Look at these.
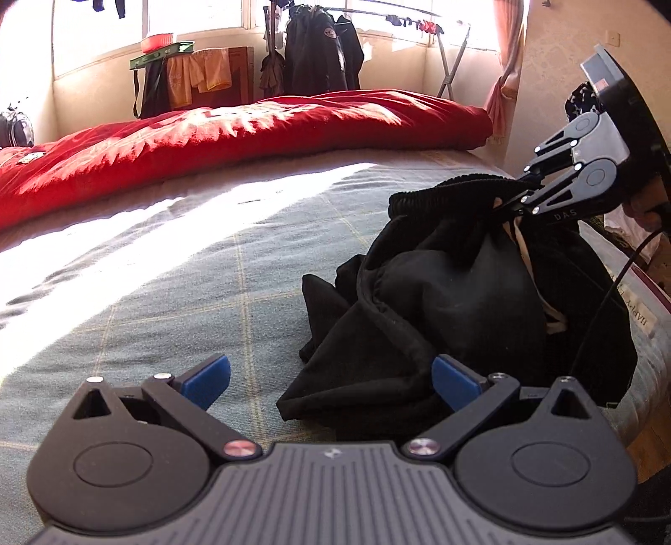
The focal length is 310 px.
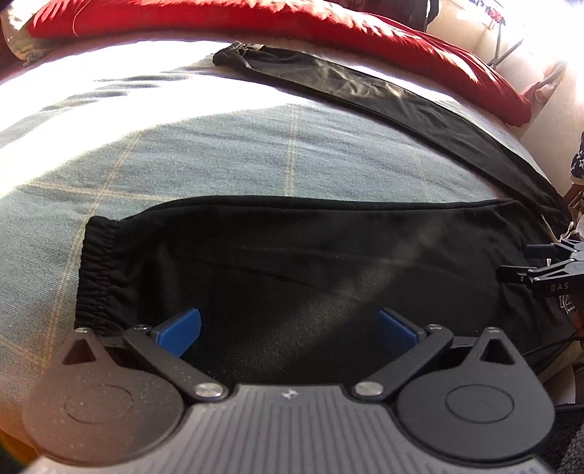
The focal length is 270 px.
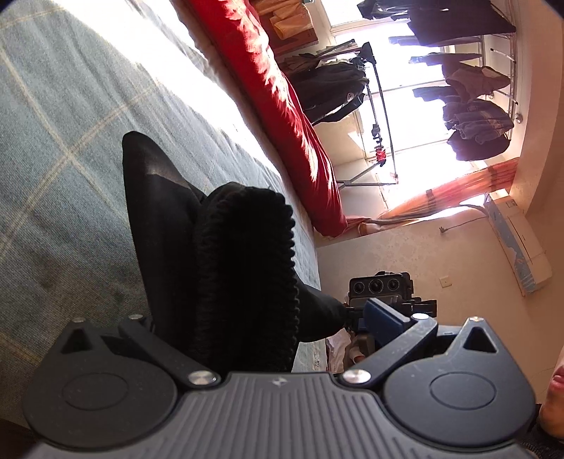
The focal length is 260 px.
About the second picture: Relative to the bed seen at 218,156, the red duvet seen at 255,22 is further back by 24.9 cm.
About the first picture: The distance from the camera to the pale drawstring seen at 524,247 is 21.8 cm.
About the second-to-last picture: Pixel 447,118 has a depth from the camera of 45.5 cm.
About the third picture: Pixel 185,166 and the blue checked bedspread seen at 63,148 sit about 18.1 cm from each other.
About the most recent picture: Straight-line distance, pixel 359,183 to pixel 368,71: 116.8 cm.
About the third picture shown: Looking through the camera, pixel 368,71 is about 180.4 cm away.
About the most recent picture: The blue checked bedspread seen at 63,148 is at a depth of 14.2 cm.
